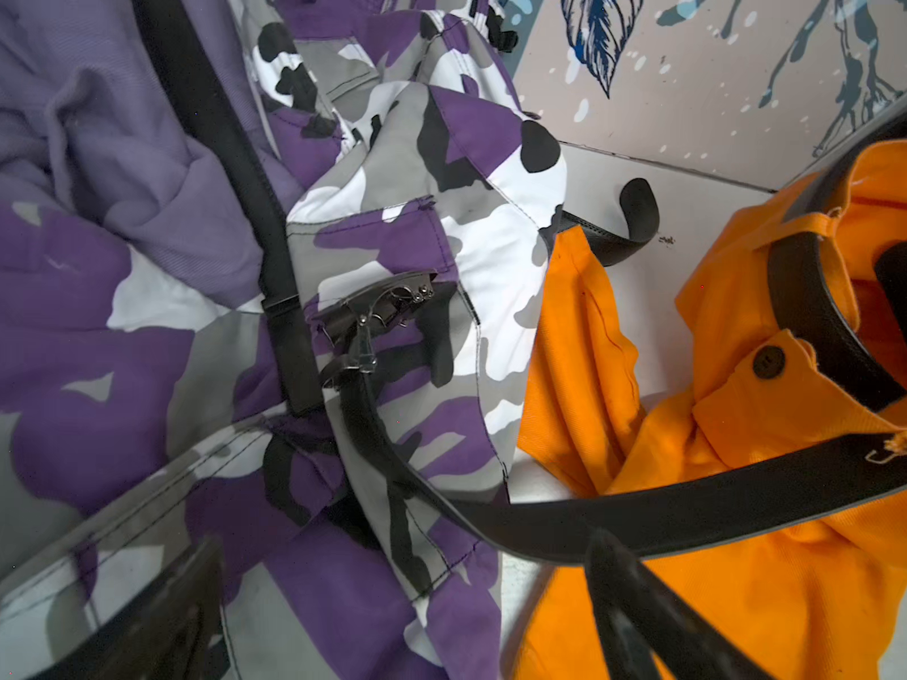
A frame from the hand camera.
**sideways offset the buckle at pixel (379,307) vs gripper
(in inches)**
left by 0.5 inches

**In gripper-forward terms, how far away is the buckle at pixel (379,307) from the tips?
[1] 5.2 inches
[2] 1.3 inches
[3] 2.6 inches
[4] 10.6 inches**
1

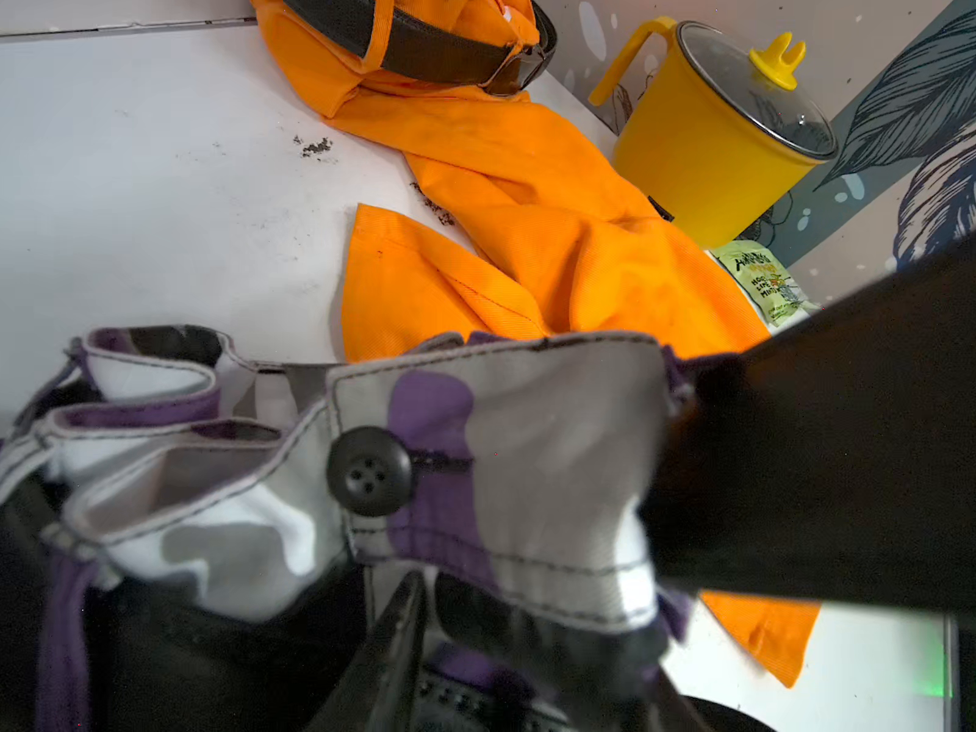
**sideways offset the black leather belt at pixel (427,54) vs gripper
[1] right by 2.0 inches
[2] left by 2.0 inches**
2

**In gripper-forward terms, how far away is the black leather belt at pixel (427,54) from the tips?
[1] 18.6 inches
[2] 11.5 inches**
2

